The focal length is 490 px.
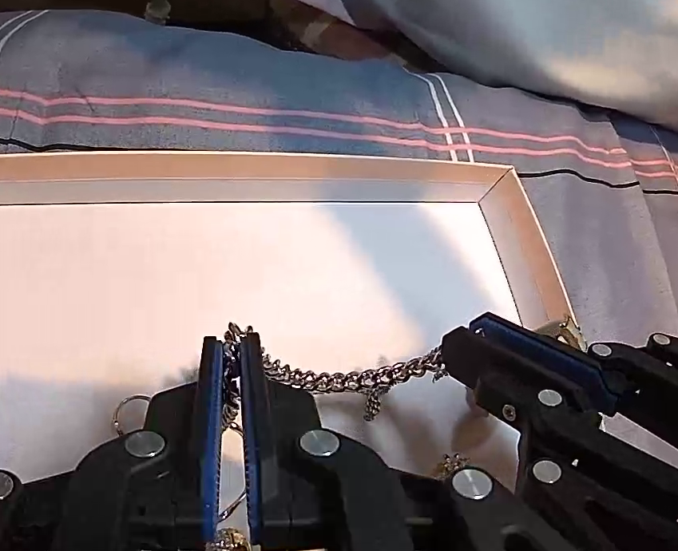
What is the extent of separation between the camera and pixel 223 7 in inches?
19.20

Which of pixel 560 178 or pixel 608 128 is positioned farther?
pixel 608 128

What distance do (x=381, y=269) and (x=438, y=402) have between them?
7.5 cm

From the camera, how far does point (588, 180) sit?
1.159 feet

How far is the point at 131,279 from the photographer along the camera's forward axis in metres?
0.206

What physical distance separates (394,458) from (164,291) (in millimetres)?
131

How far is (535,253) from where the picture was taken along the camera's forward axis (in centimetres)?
27.1

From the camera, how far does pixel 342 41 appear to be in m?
0.438

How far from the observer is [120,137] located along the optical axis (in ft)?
0.776

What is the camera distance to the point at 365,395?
22.3cm

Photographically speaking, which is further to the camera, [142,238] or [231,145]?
[231,145]

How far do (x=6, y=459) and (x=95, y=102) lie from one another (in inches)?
7.72

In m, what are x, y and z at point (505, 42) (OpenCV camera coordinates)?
(0.144, -0.181, 0.352)

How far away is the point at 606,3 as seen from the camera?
1.002 ft

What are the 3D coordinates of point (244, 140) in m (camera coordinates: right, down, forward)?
(-0.051, -0.075, 0.261)

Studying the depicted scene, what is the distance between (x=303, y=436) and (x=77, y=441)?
0.434 ft

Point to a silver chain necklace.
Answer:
[344,380]

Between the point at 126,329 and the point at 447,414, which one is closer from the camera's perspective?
the point at 126,329

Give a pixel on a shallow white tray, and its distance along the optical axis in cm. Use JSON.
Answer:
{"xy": [233, 168], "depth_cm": 22.1}
